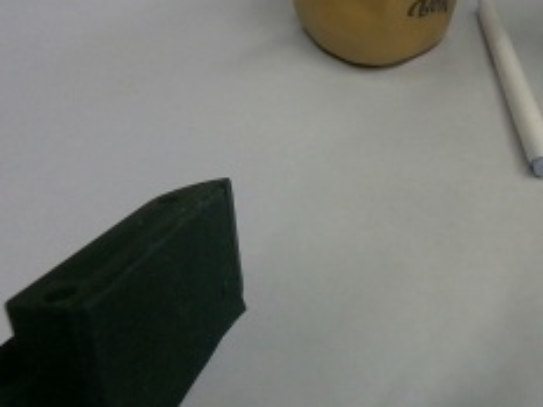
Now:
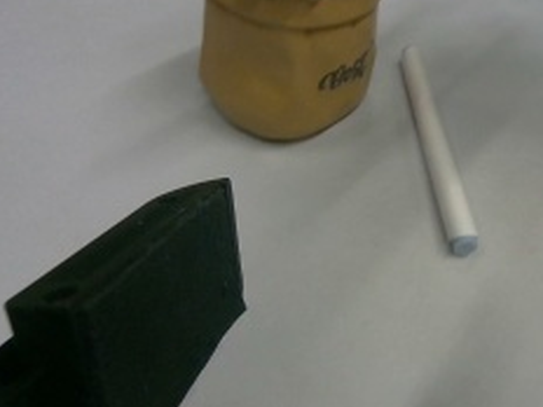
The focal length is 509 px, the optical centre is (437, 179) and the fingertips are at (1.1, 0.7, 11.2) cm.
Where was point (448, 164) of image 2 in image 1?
[527, 95]
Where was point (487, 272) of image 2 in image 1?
out of view
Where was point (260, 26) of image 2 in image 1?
out of view
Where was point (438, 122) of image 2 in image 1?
[516, 60]
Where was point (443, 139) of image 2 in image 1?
[521, 73]
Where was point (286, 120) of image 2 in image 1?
[375, 44]
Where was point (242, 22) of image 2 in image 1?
out of view
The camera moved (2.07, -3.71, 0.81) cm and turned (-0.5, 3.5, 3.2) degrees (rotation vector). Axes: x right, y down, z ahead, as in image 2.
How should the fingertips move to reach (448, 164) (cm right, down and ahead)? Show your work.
In image 1: (527, 95)
Lens distortion: small
Corrected for the turn = (527, 95) rotated by (0.5, -3.5, -3.2) degrees = (490, 87)
Shift in y = 87 - 164 = -77 px
Pixels from centre = 87 - 179 = -92 px
Depth = (focal length × move down - pixels from centre × move ahead) / shift = (509 × (-3.71) - (-92) × 0.81) / (-77) = (-1888.39 - (-74.52)) / (-77) = -1813.87 / (-77) = 23.6 cm
Right of the camera = (x - centre x) × depth / focal length = (448 - 437) × 23.6 / 509 = 0.5 cm
Down from the camera = (y - centre y) × depth / focal length = (164 - 179) × 23.6 / 509 = -0.7 cm
Offset = (right, down, depth) - fingertips = (0.5, -0.7, 23.6) - (1.1, 0.7, 11.2) = (-0.6, -1.4, 12.4) cm
Would the fingertips close on that exact spot? no
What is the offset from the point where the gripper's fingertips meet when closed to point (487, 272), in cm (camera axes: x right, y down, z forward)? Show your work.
In image 1: out of view, so can't triangulate
Depth by eye ≈ 21.3 cm
Right of the camera = (x - centre x) × depth / focal length = (487 - 437) × 21.3 / 509 = 2.1 cm
Down from the camera = (y - centre y) × depth / focal length = (272 - 179) × 21.3 / 509 = 3.9 cm
Offset = (right, down, depth) - fingertips = (2.1, 3.9, 21.3) - (1.1, 0.7, 11.2) = (1.0, 3.2, 10.1) cm
Would the fingertips close on that exact spot? no
